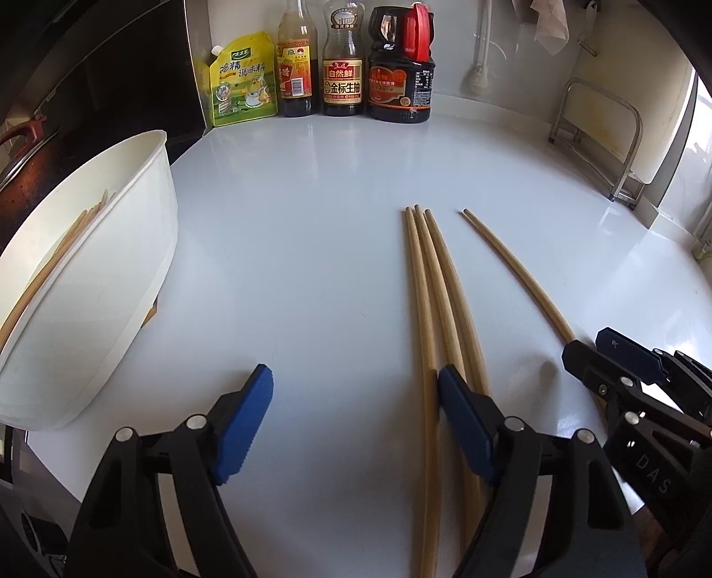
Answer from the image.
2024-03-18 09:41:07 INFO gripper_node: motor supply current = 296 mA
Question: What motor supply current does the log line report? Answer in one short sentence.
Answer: The log line reports a motor supply current of 296 mA.

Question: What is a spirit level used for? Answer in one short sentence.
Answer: A spirit level is used to check whether a surface is level or upright.

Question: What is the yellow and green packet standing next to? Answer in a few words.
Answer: A bottle of dark liquid

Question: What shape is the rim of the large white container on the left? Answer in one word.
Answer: Oval

Question: Which is nearer to us in this shot, the spot at (363, 153) or the spot at (246, 278)? Answer in a sentence.
Answer: Between the spot at (363, 153) and the spot at (246, 278), the one closer to the camera is the spot at (246, 278).

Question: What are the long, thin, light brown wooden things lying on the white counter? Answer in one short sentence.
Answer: They are wooden chopsticks.

Question: How big is the depth gap between the spot at (248, 118) and the spot at (166, 350), in cm? Answer in a sentence.
Answer: The spot at (248, 118) is more remote from the camera than the spot at (166, 350) by 24.4 centimeters.

Question: Determine whether the spot at (326, 79) or the spot at (374, 325) is closer to the camera. Answer in a sentence.
Answer: Of the spot at (326, 79) and the spot at (374, 325), the one in front from the camera's view is the spot at (374, 325).

